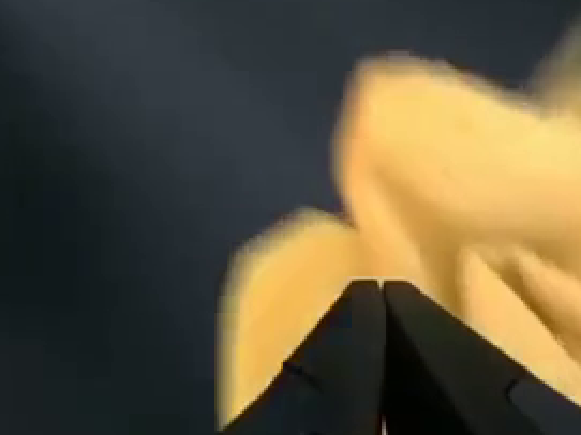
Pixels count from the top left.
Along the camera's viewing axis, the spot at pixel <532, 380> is 0.072 m out.
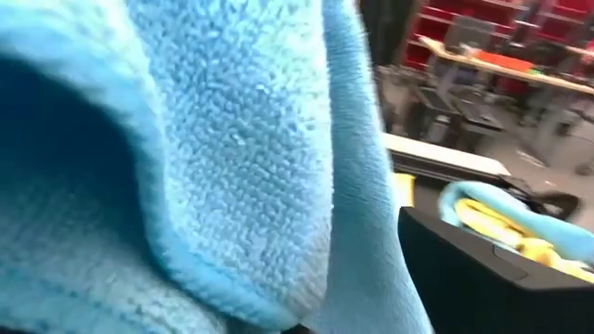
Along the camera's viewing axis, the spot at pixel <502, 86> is 3.624 m out.
